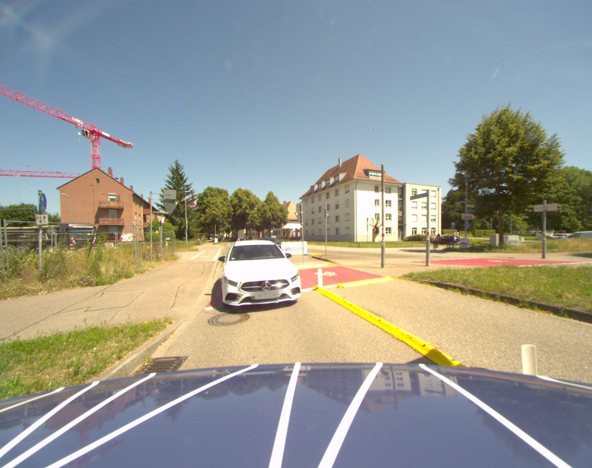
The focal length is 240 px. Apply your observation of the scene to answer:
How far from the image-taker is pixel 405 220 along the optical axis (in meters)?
50.4

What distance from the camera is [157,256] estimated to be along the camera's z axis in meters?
12.6

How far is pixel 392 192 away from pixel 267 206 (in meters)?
25.3

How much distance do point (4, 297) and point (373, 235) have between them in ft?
151

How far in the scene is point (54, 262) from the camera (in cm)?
708

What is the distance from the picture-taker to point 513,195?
2137cm

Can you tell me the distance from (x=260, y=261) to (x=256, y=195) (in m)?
74.9

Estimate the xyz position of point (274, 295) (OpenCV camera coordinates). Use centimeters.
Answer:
(-44, 127, 492)

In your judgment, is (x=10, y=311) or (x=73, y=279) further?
(x=73, y=279)

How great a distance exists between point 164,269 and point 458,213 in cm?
8550

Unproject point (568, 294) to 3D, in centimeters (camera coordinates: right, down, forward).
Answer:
(589, 132, 510)

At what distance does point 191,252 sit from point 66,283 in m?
21.4

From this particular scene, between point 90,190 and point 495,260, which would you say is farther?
point 90,190

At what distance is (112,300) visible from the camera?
6.48 meters

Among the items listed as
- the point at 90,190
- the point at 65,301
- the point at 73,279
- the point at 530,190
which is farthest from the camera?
the point at 90,190

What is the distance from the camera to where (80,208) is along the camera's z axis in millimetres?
38920

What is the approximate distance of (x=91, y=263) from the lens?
24.3ft

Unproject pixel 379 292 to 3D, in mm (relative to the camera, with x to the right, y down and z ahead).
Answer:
(2376, 1651, 6768)

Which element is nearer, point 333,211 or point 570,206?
point 333,211

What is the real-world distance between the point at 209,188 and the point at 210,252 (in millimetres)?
57185

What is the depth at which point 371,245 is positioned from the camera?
105ft

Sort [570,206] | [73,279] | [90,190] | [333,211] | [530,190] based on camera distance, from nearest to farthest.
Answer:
[73,279], [530,190], [90,190], [333,211], [570,206]

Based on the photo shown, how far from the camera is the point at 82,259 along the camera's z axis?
336 inches
